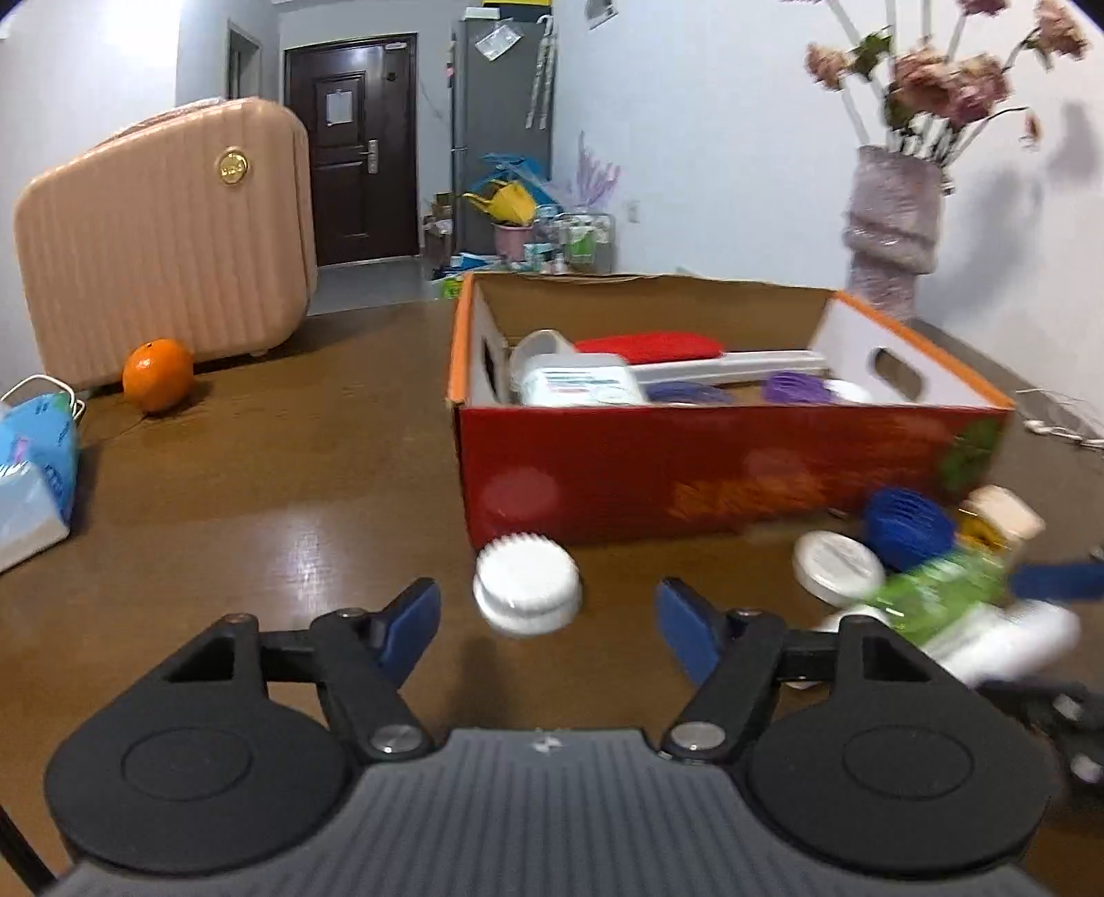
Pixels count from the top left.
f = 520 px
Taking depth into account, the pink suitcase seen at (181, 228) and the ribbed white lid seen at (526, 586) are 40.8 cm apart.
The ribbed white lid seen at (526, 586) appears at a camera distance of 18.8 cm.
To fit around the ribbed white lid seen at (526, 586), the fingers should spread 4.1 cm.
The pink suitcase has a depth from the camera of 31.9 cm.
